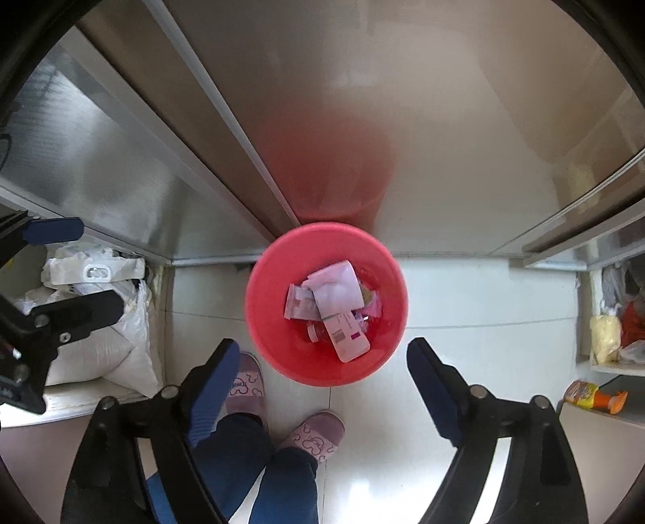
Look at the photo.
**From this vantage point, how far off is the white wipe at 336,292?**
About 43.4 cm.

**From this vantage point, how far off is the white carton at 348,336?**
About 38.5 cm.

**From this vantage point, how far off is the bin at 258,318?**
About 32.0 cm.

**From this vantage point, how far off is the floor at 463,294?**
About 48.3 cm.

